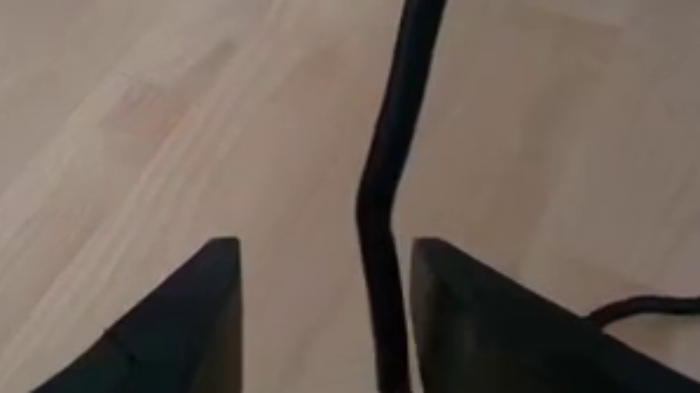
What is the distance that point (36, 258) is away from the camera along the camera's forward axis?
0.247 m

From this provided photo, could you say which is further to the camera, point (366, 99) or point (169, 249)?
point (366, 99)

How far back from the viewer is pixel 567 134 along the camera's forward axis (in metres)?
0.262

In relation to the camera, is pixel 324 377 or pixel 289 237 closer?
pixel 324 377

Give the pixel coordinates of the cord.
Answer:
[406,141]

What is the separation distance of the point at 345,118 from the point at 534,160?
0.066 m

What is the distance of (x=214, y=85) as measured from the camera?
0.287m

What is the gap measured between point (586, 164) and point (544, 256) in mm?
38

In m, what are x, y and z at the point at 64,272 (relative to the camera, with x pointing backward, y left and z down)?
(-0.243, 0.095, 0.025)

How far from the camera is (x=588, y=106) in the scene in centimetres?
26.8

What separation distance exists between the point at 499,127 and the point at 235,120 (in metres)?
0.094

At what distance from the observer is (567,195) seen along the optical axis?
0.248 m

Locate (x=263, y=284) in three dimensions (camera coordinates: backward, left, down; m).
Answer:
(-0.237, 0.027, 0.027)

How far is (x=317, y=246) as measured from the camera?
0.799 ft

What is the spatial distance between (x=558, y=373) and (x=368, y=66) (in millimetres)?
225

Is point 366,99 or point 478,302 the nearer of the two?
point 478,302

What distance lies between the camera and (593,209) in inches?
9.62

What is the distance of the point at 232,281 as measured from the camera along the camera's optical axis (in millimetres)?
91
